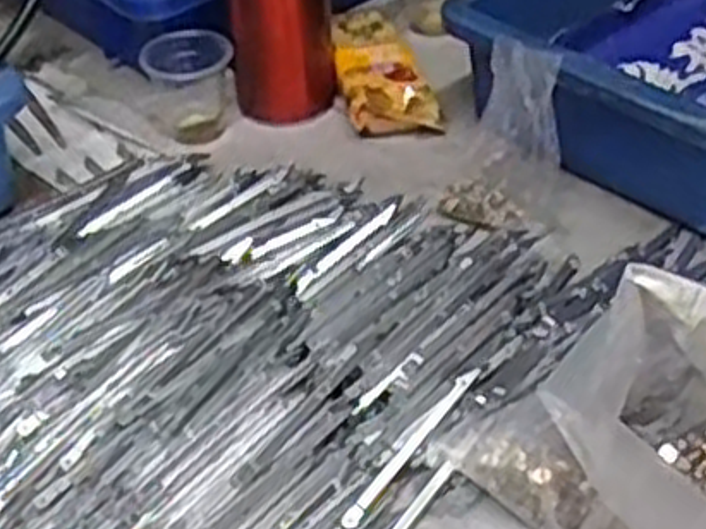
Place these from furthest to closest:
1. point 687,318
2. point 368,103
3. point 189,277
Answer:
point 368,103 → point 189,277 → point 687,318

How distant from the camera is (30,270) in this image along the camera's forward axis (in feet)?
1.748

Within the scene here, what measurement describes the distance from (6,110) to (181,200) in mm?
93

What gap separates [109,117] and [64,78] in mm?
56

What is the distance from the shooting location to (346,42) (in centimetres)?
69.3

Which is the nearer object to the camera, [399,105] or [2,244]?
[2,244]

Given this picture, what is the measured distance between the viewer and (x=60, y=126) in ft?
2.227

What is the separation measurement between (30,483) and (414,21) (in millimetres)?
423

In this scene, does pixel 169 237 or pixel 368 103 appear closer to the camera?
pixel 169 237

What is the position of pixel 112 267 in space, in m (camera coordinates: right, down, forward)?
(-0.108, 0.001, 0.514)

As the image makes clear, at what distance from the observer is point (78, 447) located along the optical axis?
448 mm

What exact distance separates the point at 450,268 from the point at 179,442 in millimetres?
153

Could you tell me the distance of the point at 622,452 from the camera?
366 mm

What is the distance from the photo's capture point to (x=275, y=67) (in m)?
0.660

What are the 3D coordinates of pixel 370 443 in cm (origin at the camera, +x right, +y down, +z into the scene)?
(0.7, 7.2, 45.4)

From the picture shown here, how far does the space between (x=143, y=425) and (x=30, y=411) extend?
0.057 meters

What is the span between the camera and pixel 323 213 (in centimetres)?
55.6

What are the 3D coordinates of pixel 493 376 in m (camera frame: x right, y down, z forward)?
(0.059, 0.047, 0.477)

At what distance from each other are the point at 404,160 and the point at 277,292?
0.188 meters

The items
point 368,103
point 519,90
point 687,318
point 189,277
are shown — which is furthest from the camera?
point 368,103

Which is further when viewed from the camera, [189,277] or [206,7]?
[206,7]

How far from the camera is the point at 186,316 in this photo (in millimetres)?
482

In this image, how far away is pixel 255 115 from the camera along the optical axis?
2.225ft
